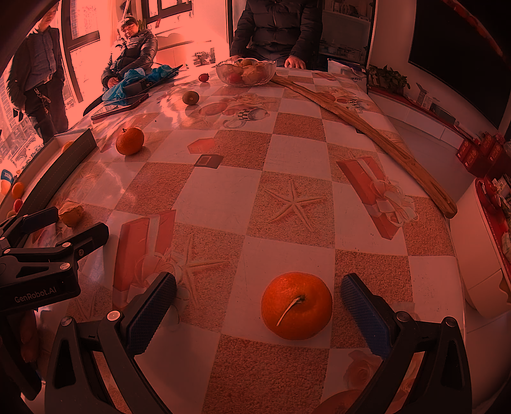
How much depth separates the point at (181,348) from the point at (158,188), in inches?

about 2.8 inches

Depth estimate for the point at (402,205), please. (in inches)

about 5.8 inches

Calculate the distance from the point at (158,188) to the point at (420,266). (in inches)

about 9.0 inches

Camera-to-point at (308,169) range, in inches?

about 6.8 inches

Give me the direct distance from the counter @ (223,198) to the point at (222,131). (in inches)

about 4.1 inches

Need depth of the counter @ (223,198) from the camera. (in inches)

about 6.0 inches

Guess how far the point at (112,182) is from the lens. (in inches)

about 6.6 inches

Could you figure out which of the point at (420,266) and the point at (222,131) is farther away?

the point at (222,131)

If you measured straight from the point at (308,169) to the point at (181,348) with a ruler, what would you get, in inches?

about 6.7 inches

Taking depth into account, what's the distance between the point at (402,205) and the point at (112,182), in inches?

about 11.4 inches

